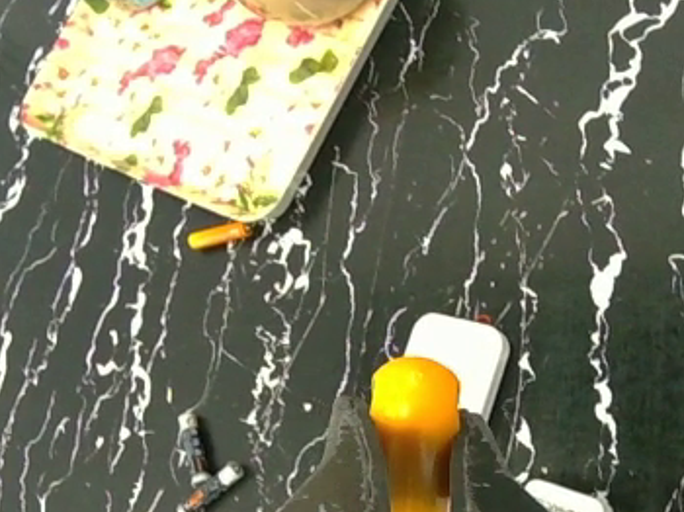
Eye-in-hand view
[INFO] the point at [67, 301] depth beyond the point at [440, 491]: 42.3 cm.
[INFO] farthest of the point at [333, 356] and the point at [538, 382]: The point at [333, 356].
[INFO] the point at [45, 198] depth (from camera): 61.0 cm.
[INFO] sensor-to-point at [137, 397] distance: 48.1 cm.
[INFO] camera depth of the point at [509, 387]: 35.0 cm.
